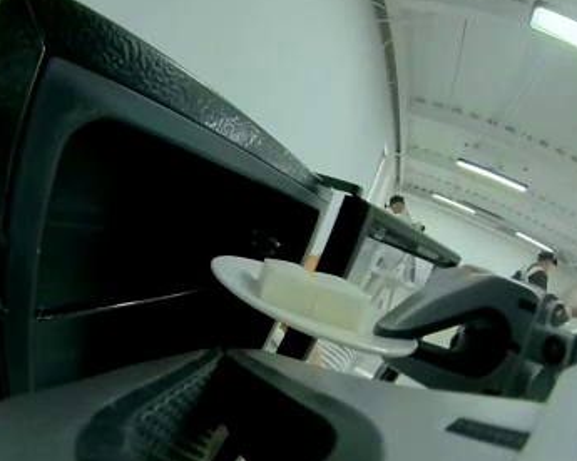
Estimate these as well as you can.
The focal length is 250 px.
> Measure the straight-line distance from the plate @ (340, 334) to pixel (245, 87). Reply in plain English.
I get 2.9 ft.
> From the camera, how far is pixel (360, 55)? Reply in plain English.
The depth is 5.4 ft.
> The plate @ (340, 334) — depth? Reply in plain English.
Approximately 0.5 ft.
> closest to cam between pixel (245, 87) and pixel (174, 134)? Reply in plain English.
Pixel (174, 134), by the look of it.
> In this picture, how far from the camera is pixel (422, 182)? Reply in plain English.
Around 16.6 ft.
